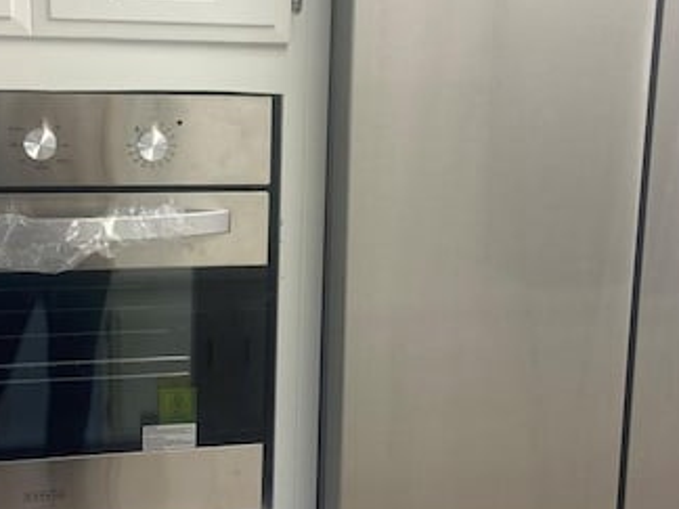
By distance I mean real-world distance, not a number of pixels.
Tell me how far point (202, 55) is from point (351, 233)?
32 centimetres

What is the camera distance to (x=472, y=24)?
1.25 metres

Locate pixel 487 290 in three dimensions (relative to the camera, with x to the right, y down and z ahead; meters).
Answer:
(0.20, 0.05, 1.32)

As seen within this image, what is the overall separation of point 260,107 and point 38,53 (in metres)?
0.31

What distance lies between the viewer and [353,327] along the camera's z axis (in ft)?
4.23

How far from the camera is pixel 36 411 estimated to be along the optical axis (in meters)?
1.35

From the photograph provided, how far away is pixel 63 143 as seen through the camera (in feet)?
4.17

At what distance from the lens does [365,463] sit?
133cm

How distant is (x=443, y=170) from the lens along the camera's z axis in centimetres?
128

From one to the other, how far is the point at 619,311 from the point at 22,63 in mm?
880

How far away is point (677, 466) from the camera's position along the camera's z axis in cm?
144

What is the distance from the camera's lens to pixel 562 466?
1.40 m

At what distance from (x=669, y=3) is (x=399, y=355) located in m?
0.59

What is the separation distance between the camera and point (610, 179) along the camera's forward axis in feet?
4.36

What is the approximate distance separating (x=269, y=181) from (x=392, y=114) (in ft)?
0.73

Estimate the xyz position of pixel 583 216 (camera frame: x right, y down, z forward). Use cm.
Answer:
(33, -5, 133)

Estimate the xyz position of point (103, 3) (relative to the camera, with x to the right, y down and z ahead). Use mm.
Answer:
(-308, -328, 1234)

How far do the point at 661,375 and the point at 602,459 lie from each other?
0.15 meters
